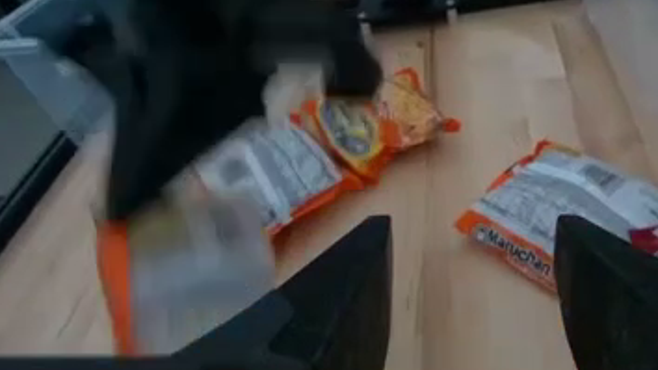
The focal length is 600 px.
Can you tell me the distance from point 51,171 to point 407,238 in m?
0.403

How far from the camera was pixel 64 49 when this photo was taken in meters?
0.313

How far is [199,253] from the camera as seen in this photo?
26.4 centimetres

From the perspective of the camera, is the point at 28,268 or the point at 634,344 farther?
the point at 28,268

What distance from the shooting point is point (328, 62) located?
9.31 inches

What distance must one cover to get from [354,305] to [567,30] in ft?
2.086

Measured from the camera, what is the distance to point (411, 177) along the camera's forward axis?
51.7 cm

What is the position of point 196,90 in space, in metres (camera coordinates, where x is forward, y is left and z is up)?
(0.262, 0.054, 0.040)

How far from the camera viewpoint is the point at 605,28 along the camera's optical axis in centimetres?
54.3

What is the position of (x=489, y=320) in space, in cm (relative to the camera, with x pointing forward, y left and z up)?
(39.1, -10.6, -8.9)

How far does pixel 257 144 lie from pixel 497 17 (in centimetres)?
33.6

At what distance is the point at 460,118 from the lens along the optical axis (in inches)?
22.02

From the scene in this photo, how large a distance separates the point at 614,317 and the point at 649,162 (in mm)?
432

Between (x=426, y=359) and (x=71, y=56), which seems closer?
(x=71, y=56)

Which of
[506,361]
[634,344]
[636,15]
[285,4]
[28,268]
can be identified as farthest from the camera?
[28,268]

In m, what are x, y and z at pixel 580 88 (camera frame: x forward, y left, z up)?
(0.543, -0.241, 0.092)

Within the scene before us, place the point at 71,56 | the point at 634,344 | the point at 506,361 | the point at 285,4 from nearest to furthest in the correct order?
the point at 634,344
the point at 285,4
the point at 71,56
the point at 506,361

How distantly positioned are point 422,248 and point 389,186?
0.078 meters

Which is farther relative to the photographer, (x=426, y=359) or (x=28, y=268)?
(x=28, y=268)

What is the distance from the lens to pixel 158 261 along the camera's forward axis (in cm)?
25.9

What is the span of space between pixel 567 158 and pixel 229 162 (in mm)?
283

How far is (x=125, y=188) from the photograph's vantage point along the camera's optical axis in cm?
26.4

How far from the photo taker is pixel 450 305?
408 mm
